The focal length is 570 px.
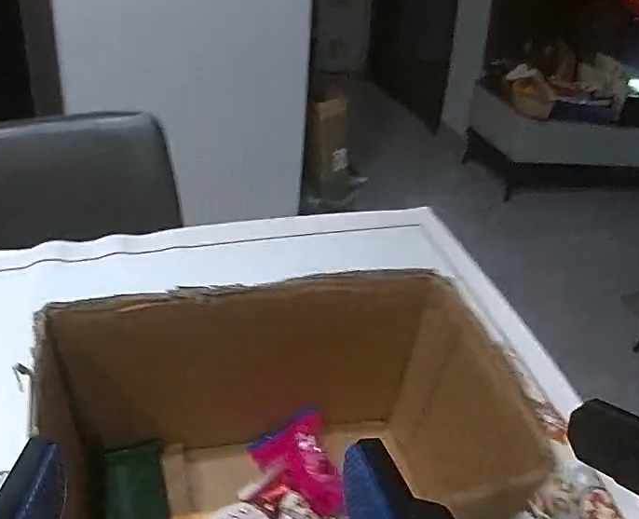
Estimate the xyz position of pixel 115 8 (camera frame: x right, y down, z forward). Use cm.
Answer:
(-42.5, -56.5, 112.5)

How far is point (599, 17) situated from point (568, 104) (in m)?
0.55

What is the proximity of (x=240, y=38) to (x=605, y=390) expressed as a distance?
137.3 centimetres

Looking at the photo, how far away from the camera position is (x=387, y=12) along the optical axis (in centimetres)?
322.6

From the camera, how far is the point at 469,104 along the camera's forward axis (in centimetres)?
256.8

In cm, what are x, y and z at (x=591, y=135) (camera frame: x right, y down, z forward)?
(121.5, -54.8, 228.4)

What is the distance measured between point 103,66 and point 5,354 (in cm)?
94.5

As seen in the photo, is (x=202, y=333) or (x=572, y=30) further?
(x=572, y=30)

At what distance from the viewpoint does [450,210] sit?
2.24 metres

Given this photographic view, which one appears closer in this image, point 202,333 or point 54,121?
point 202,333

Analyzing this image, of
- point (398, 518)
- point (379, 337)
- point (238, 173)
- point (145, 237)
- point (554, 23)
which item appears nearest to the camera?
point (398, 518)

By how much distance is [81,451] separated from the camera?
32.8 centimetres

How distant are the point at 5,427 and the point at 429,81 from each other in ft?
9.41

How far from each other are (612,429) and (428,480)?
0.26 m

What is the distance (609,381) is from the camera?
5.085 feet

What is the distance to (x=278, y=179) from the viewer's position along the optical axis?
1.53 meters

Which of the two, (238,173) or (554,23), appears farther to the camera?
(554,23)

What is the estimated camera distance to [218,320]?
0.31 m

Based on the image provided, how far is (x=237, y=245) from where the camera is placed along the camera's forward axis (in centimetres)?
61.1

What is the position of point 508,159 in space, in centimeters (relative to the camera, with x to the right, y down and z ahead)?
(81.2, -42.5, 232.9)

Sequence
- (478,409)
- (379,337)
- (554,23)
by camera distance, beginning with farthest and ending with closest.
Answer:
(554,23), (379,337), (478,409)

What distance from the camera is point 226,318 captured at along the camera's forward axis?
0.31 meters

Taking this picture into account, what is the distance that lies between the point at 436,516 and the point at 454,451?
0.864 ft
